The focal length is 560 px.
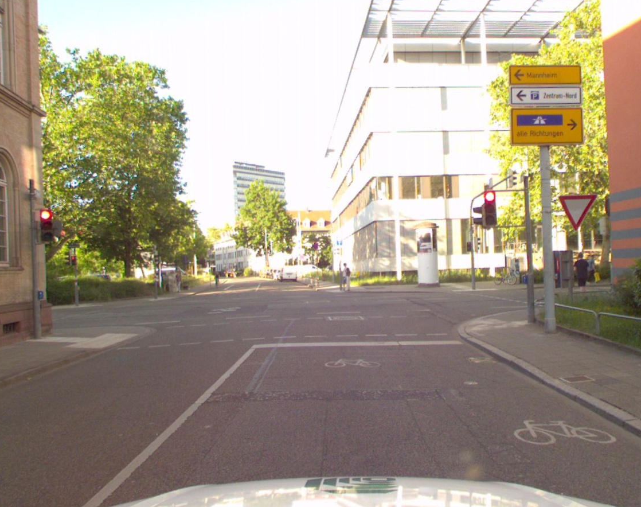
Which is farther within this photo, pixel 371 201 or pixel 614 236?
pixel 371 201

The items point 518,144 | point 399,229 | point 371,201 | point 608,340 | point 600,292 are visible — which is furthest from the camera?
point 371,201

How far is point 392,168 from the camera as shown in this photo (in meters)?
47.1

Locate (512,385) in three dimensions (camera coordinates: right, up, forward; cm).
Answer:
(252, -170, 710)

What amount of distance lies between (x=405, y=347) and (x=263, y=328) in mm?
5004

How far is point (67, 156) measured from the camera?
98.9 ft

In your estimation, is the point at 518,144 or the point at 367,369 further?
the point at 518,144

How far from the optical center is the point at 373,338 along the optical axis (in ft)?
39.1

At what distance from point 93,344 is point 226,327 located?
3583 millimetres

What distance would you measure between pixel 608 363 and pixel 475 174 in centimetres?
4183

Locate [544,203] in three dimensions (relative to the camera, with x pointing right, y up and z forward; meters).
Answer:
(13.15, 2.86, 31.96)

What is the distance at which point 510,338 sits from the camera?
10746 millimetres

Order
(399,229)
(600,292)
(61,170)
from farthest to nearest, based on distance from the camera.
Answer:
(399,229), (61,170), (600,292)

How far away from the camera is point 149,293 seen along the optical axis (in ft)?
127

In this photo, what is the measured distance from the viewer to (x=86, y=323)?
64.1 feet

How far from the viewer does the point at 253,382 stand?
7640 mm

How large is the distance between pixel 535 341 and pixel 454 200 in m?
38.4

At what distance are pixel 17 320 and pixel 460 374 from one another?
36.1 feet

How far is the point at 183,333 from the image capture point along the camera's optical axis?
14831 millimetres

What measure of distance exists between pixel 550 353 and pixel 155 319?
570 inches

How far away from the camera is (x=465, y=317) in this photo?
1607 centimetres

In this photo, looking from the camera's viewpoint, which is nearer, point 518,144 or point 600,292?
point 518,144

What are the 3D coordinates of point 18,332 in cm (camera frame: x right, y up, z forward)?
(-728, -192, 1380)
